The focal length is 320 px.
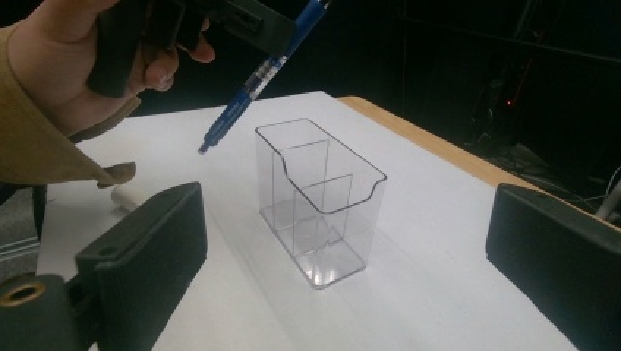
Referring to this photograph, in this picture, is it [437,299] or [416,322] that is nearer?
[416,322]

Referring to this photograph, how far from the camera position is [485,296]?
281mm

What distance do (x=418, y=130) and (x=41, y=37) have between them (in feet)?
1.89

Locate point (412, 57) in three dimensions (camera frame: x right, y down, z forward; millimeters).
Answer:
(498, -577, 1556)

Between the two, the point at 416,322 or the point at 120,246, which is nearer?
the point at 120,246

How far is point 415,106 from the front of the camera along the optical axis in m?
1.67

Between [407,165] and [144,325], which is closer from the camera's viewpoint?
[144,325]

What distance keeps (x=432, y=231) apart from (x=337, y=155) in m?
0.14

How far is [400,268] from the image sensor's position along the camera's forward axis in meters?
0.30

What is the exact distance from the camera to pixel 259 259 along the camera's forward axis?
0.30 metres

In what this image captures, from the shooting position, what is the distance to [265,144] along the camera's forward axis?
0.939ft

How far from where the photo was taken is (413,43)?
1524 millimetres

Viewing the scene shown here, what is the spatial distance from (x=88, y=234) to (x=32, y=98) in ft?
0.49

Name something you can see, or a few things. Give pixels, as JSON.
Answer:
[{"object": "clear plastic holder", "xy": [322, 212]}]

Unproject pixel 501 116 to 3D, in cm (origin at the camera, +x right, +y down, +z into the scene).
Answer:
(121.3, -37.6, 201.1)

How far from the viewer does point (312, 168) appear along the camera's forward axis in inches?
12.44

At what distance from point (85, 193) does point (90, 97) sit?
181mm

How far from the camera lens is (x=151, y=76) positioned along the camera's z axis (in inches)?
9.17
